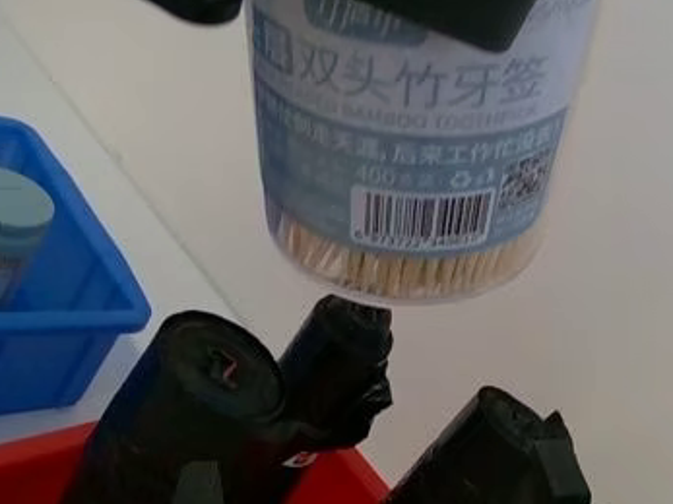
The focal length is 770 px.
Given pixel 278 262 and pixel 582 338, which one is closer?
pixel 582 338

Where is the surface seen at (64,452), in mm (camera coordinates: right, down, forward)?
(-104, 77, 297)

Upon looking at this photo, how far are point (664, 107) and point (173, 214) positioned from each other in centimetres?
36.2

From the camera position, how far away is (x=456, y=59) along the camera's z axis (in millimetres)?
97

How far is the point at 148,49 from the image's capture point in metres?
0.61

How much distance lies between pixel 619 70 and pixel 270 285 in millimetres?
268

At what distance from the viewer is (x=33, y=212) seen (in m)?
0.38

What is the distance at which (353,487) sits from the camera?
380 mm

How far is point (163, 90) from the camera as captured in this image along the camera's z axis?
596 millimetres

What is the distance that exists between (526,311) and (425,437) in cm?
10.1

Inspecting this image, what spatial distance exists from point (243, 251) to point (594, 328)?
0.835 ft

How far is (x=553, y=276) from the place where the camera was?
1.347 ft

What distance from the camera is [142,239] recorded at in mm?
564

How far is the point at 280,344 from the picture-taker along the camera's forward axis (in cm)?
52.7

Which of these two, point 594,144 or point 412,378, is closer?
point 594,144

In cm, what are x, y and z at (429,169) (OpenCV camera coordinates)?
(1.3, -1.2, 10.9)

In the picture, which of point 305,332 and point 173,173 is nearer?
point 305,332

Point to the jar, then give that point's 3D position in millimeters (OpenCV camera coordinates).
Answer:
[425,128], at (12, -17, 104)
